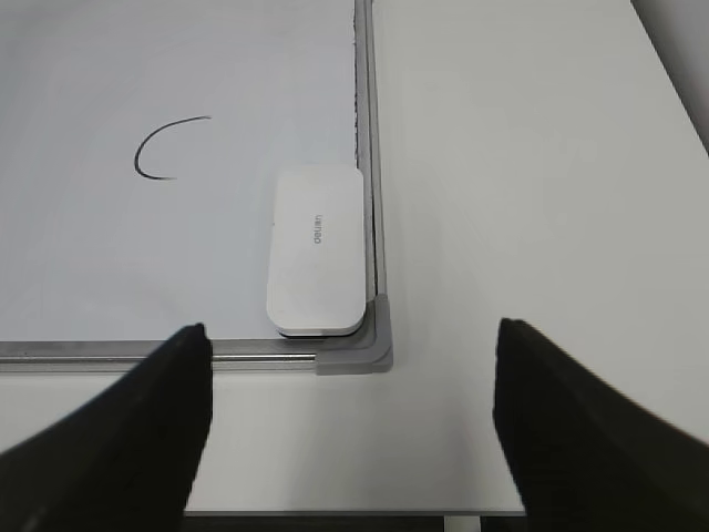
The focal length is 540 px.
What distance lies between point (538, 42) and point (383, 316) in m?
0.326

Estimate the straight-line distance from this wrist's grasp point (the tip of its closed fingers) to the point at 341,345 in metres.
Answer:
0.205

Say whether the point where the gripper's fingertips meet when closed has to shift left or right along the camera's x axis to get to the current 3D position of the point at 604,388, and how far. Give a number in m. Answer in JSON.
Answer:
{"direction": "right", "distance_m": 0.042}

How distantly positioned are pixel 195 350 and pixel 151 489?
0.026m

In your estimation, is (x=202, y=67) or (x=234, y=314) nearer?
(x=234, y=314)

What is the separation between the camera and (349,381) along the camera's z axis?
32.5 centimetres

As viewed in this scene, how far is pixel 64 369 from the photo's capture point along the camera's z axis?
1.075ft

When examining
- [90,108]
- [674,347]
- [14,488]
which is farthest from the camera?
[90,108]

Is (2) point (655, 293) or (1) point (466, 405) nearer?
(1) point (466, 405)

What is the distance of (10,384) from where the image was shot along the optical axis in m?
0.327

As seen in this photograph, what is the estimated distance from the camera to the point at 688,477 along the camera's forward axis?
0.215 ft

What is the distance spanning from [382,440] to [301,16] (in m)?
0.405

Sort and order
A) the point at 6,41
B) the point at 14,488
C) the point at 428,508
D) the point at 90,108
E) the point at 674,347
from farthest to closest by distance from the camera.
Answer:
the point at 6,41 > the point at 90,108 > the point at 674,347 > the point at 428,508 > the point at 14,488

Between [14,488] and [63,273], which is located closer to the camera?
[14,488]

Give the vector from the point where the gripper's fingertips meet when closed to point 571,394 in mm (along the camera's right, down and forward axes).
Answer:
(35, -2, -33)

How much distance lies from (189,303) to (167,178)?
113mm

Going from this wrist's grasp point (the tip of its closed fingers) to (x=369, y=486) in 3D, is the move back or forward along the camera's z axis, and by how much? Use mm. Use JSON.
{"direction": "forward", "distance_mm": 171}

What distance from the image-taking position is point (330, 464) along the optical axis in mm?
299

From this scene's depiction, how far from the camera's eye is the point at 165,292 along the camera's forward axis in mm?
355

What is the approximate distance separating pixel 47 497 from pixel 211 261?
1.026ft

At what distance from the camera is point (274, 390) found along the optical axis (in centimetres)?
32.2

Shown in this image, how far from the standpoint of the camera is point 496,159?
42.5 cm

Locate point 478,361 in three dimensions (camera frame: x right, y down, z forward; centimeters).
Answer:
(7.3, 7.1, 33.1)

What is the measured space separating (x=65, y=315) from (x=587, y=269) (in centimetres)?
34.0

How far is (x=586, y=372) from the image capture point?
0.096m

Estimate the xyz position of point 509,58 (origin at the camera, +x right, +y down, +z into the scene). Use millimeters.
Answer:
(137, -169, 494)

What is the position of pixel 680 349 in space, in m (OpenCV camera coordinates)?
(0.196, 0.063, 0.332)
